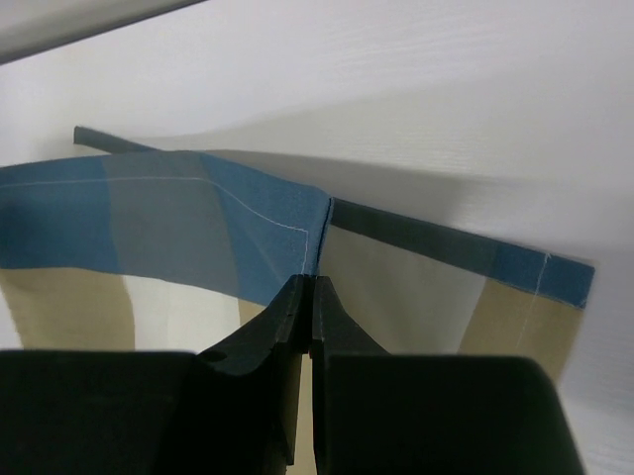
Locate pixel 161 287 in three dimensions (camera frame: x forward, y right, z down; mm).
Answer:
(339, -143, 46)

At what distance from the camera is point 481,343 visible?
0.205 meters

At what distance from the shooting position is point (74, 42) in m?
0.404

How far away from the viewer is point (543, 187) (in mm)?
189

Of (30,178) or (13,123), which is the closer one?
(30,178)

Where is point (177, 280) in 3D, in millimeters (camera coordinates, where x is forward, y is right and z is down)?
(328, -125, 39)

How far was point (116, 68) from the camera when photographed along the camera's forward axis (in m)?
0.367

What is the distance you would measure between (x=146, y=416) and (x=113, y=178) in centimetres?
38.3

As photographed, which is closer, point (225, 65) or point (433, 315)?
point (433, 315)

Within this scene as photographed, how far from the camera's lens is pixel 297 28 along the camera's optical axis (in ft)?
0.850

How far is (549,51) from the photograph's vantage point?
185 mm

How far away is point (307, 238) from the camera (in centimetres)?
25.0

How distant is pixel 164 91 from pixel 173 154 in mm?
60

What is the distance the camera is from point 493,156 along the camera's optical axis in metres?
0.200

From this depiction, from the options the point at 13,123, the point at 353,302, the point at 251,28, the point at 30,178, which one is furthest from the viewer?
the point at 13,123

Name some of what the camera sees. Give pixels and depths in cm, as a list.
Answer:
- table (397, 60): 22.4 cm
- placemat (199, 227): 30.9 cm

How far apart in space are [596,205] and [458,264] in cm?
6.9

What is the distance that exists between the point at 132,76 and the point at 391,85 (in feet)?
0.848
